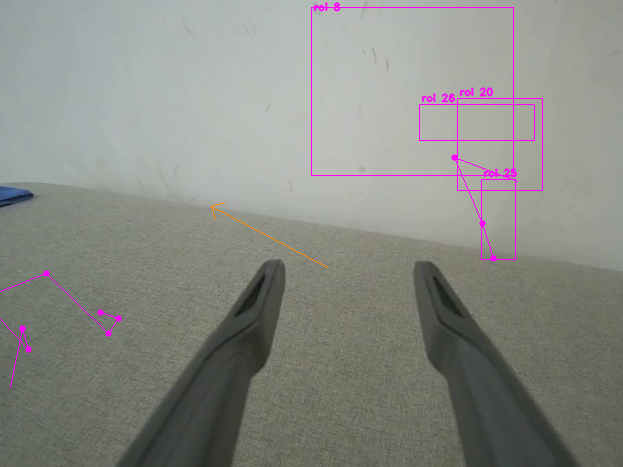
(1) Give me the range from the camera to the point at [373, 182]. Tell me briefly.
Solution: About 52.5 cm.
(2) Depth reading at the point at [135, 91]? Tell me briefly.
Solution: Maybe 59.8 cm.
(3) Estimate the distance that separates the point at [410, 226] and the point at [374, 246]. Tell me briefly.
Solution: Estimated: 16.3 cm.
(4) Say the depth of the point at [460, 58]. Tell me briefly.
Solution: 40.4 cm.
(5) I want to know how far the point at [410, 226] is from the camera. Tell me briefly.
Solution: Looks like 54.0 cm.
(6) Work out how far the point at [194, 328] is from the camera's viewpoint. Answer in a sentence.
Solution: The depth is 28.4 cm.
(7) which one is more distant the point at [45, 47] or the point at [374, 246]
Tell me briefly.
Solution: The point at [45, 47], by depth.
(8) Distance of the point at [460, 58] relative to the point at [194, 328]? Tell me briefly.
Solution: ~42.2 cm
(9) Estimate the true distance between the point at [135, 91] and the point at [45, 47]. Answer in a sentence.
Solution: The distance is about 18.0 cm.
